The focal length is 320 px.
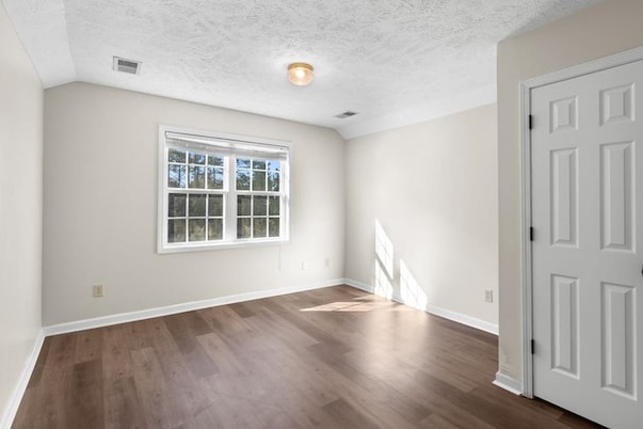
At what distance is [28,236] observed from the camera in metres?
2.50

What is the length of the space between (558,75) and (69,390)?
12.9ft

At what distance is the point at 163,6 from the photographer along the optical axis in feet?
6.69

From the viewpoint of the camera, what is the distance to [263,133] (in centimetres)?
449

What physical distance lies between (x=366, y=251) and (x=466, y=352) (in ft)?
7.50

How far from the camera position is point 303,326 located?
347 cm

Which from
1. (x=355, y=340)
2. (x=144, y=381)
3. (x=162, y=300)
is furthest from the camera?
(x=162, y=300)

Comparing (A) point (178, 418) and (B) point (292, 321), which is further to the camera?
(B) point (292, 321)

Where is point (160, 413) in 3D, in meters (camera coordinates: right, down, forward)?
(-1.00, 1.24, 2.00)

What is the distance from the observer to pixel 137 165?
3626 mm

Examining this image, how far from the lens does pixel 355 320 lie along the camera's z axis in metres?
3.64

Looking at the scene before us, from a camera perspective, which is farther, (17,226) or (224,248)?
(224,248)

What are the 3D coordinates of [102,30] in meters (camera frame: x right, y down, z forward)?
(-1.57, -1.32, 2.31)

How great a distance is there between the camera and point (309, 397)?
2.17 meters

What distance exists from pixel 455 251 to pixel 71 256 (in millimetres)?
4091

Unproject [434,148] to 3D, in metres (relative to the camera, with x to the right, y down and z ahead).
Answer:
(1.37, -0.80, 3.89)

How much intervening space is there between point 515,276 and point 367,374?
131 cm

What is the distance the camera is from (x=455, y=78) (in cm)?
309

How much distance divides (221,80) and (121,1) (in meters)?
1.27

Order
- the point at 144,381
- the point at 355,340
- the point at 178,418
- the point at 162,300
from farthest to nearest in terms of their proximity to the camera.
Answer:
the point at 162,300 > the point at 355,340 > the point at 144,381 > the point at 178,418

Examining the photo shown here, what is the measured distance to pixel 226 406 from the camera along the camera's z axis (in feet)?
6.82

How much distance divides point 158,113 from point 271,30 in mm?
2124

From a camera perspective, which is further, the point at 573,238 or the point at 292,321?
the point at 292,321
